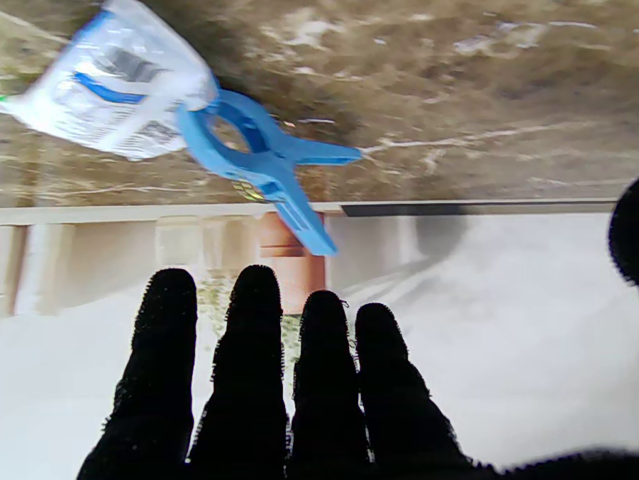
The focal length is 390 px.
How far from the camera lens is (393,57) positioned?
224 mm

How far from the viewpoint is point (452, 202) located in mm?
525

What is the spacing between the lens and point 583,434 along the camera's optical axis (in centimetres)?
54.5

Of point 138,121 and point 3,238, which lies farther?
point 3,238

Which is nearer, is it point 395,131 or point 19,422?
point 395,131

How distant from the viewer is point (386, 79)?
247 millimetres

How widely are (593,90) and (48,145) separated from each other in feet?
1.428

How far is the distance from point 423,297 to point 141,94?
49.2 centimetres

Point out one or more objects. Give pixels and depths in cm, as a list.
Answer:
- soft refill packet (108, 102): 22.7 cm
- blue clip (263, 160): 27.2 cm

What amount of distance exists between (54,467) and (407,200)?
0.654 metres

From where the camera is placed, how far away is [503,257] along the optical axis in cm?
60.6

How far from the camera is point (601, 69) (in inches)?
9.19

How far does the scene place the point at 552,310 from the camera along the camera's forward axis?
58.7 centimetres

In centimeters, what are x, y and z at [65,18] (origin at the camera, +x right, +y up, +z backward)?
(-12.8, 11.2, -19.7)

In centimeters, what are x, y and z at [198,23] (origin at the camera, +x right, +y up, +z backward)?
(-6.2, 11.2, -20.1)

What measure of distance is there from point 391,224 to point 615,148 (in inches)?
12.59

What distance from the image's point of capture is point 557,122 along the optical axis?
0.302 m

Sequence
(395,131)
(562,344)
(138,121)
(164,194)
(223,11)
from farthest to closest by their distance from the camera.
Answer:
(562,344) → (164,194) → (395,131) → (138,121) → (223,11)
